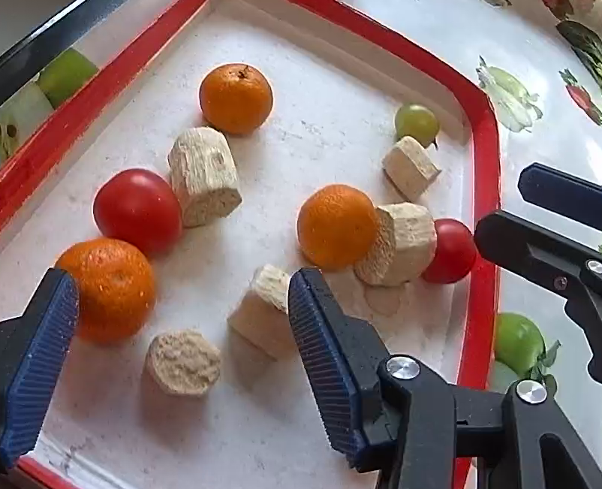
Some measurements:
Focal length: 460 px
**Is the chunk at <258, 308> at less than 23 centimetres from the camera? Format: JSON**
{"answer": true}

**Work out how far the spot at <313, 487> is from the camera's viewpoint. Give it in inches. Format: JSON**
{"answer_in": 6.4}

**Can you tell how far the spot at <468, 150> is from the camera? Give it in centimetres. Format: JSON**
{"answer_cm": 29.6}

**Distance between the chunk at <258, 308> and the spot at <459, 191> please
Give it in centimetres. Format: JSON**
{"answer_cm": 16.9}

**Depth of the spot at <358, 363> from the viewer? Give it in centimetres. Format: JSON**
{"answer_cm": 8.9}

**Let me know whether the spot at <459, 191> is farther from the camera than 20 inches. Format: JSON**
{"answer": false}

